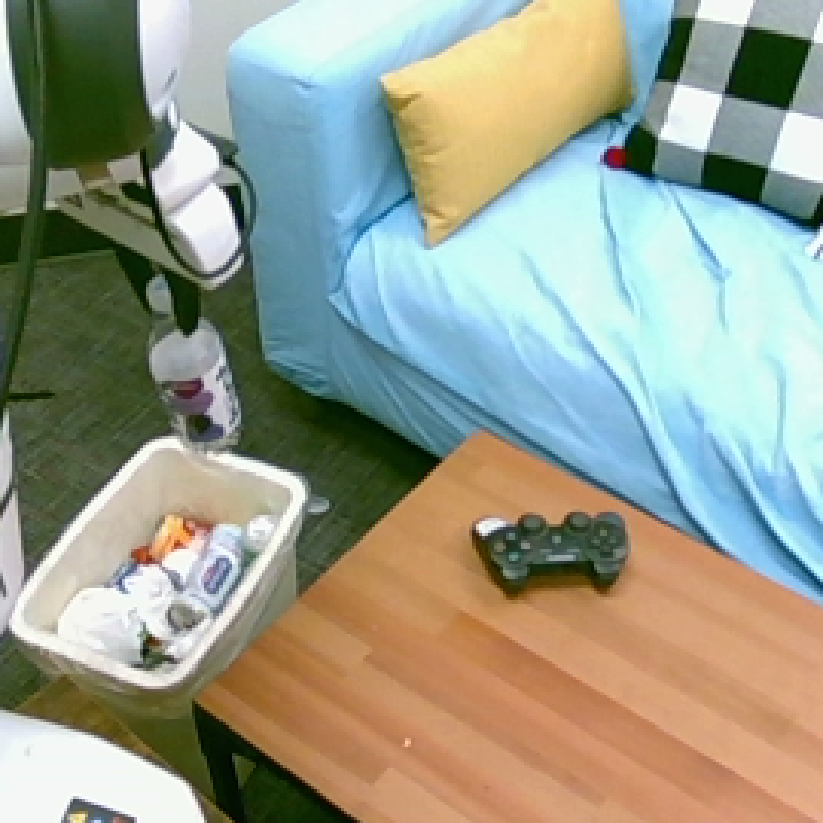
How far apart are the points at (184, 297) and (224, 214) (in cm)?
12.3
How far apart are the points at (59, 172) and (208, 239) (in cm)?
15.6
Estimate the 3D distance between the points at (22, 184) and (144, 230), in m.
0.179
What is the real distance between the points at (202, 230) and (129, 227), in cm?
9.2
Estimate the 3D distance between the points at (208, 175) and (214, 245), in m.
0.053
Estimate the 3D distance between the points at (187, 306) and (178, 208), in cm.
15.5
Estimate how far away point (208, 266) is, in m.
0.913
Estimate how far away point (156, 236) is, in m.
0.933
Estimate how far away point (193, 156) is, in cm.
88.2
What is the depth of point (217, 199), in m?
0.899
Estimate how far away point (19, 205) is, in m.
0.785
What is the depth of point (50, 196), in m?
0.785
